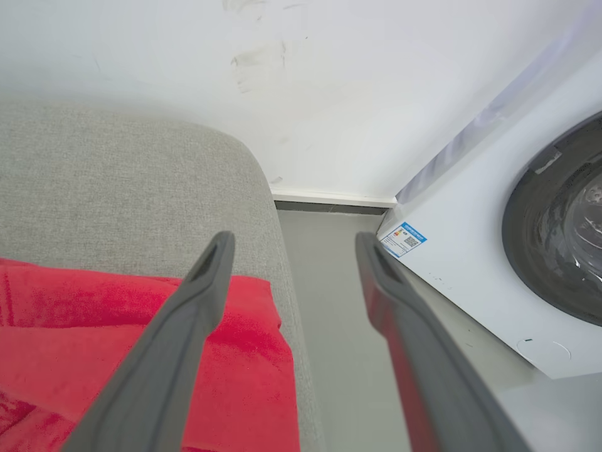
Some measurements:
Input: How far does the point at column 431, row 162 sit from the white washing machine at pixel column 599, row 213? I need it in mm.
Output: 342 millimeters
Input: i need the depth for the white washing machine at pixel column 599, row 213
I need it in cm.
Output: 59.2 centimeters
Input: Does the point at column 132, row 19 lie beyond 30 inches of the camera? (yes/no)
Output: no
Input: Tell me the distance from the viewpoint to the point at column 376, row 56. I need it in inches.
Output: 19.5 inches
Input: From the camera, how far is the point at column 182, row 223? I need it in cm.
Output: 28.0 centimeters
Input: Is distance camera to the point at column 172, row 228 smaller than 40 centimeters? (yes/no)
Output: yes
